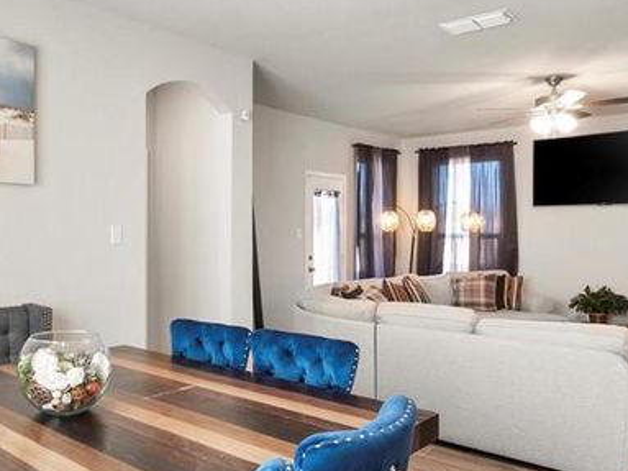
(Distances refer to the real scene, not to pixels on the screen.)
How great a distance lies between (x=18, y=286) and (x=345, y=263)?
17.9ft

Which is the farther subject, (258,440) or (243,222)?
(243,222)

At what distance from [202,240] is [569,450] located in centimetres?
290

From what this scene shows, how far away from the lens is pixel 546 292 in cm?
830

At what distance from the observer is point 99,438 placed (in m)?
1.54

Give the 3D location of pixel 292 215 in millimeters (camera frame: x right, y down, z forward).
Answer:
(-327, -236, 7323)

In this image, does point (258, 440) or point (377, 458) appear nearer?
point (377, 458)

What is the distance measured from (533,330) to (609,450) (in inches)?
27.1

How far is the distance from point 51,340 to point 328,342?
1022 millimetres

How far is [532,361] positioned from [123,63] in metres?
3.05

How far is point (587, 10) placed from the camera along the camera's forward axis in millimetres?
4211

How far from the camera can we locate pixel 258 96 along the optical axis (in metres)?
6.31

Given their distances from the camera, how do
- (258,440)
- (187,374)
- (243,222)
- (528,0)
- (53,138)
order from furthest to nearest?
(243,222) > (528,0) > (53,138) > (187,374) > (258,440)

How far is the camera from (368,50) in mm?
4843

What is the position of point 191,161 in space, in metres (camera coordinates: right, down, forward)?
(-1.12, -0.65, 5.23)

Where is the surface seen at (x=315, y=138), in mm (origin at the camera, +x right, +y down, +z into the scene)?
(-63, -1201, 7678)

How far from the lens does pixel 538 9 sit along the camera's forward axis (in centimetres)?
412

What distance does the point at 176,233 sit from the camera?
538 cm

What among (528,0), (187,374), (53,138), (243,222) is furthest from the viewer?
(243,222)

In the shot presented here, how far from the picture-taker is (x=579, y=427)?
12.2 ft

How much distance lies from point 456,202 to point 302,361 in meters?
6.81

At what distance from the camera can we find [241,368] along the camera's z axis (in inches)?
100

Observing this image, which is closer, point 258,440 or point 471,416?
point 258,440
